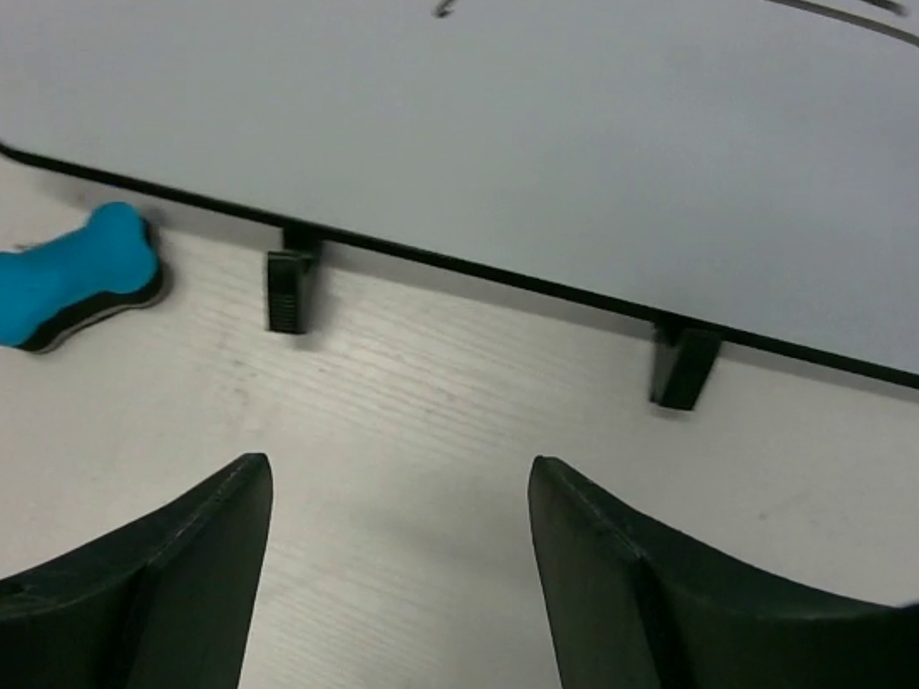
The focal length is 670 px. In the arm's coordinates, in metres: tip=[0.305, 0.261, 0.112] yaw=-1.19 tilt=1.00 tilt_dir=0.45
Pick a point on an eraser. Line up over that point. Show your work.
Eraser: pixel (70, 277)
Where the gripper would land: (420, 460)
Offset right in the image ≈ -0.135 m
Offset up in the image ≈ 0.070 m
Image right, in the arm's axes = (cos(yaw), sin(yaw)) = (cos(-1.19), sin(-1.19)) = (0.372, -0.928)
Image up, in the arm's axes = (-sin(yaw), cos(yaw)) = (0.928, 0.372)
Move = offset right × image right + offset up × image up = -0.135 × (0.372, -0.928) + 0.070 × (0.928, 0.372) = (0.015, 0.151) m
Goal = tip + move = (0.305, 0.261) + (0.015, 0.151) = (0.320, 0.412) m
Length of the move = √(0.015² + 0.151²) = 0.152 m
Lined up before the move (within 0.02 m)? 0.152 ≥ 0.02, so no
